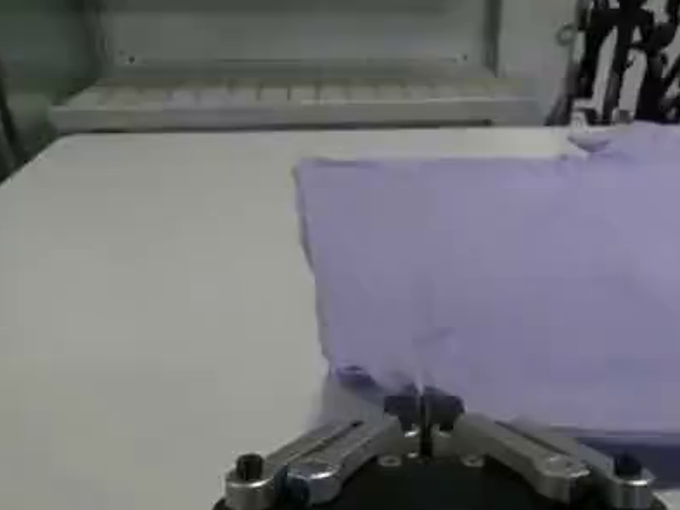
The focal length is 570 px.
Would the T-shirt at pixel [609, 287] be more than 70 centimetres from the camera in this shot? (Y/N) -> N
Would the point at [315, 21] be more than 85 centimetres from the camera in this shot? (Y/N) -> Y
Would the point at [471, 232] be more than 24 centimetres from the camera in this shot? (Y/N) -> Y
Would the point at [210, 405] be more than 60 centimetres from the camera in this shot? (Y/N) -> N
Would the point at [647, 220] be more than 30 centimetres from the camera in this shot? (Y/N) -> Y
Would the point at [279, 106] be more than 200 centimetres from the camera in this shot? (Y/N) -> N
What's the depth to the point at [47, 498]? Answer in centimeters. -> Roughly 25.1 centimetres
